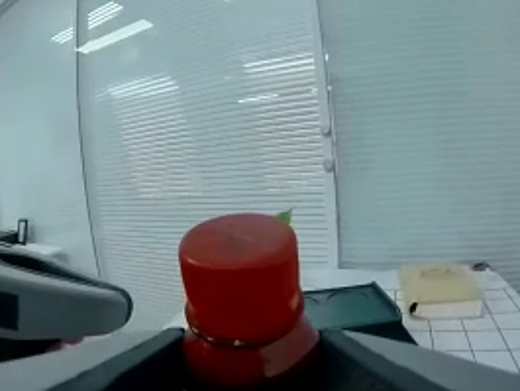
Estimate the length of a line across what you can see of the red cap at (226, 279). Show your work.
Physical size ≈ 3.5 cm
Endpoints: (185, 283), (298, 273)
Size in pixels = sqrt((298 - 185)^2 + (283 - 273)^2) = 113 px
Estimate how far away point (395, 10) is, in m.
0.77
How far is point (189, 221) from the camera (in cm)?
110.3
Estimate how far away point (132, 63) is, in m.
1.13
